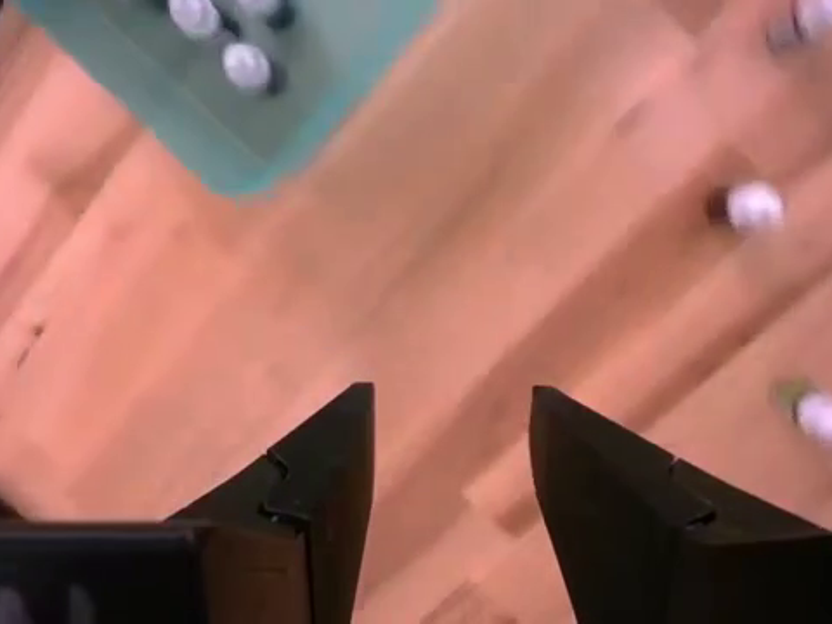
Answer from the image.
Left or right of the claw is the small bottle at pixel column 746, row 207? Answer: To bring the tool in line with the small bottle at pixel column 746, row 207, nudge it right.
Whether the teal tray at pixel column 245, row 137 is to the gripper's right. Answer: nope
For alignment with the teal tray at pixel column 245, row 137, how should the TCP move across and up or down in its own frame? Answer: In the tool frame, pointing the fingers straight at the teal tray at pixel column 245, row 137 calls for a shift of 98 millimetres to the left and 44 millimetres up.
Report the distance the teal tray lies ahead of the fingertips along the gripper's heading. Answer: Along where the gripper points, the separation between its tips and the teal tray is 215 millimetres.
